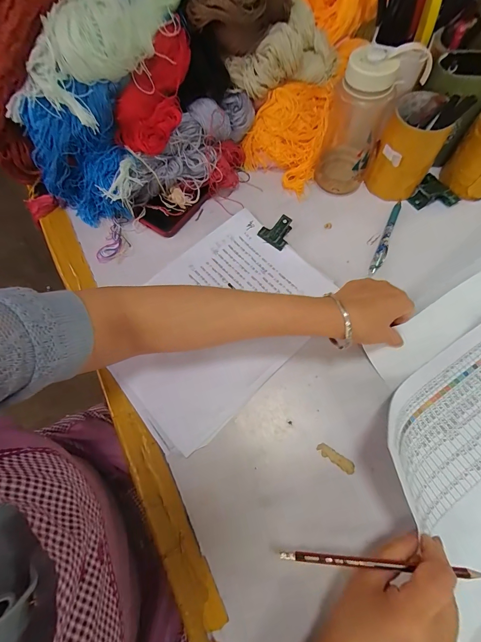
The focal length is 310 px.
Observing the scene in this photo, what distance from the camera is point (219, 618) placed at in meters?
0.309

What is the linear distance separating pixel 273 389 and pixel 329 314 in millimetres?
128

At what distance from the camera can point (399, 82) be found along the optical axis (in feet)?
1.277

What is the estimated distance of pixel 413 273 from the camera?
0.448 meters

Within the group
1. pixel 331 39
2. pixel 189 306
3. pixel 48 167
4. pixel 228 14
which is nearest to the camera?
pixel 189 306

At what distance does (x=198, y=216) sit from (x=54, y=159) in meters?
0.226

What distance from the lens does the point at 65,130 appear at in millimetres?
435

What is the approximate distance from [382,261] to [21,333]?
1.473 feet

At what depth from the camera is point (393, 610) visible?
0.243m

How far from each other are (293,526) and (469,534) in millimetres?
187

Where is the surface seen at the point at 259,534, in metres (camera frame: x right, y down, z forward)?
(0.021, 0.232, 0.336)

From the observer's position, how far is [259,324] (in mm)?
329

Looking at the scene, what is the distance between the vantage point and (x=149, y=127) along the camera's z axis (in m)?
0.444

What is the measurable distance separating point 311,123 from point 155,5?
0.877ft

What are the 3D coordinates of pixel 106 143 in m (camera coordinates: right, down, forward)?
(-0.197, -0.262, 0.455)

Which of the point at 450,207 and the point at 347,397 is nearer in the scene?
the point at 347,397

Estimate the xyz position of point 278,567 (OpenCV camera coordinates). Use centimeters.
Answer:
(4.0, 25.8, 32.2)

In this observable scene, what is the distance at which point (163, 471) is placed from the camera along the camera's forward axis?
0.362m

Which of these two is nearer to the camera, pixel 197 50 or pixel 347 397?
pixel 347 397

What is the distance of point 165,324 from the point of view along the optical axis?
0.315 m

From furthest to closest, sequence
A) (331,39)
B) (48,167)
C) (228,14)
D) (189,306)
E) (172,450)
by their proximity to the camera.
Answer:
(331,39) > (48,167) > (228,14) > (172,450) > (189,306)

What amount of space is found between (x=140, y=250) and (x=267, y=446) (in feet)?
1.128

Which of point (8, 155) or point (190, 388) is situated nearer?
point (190, 388)
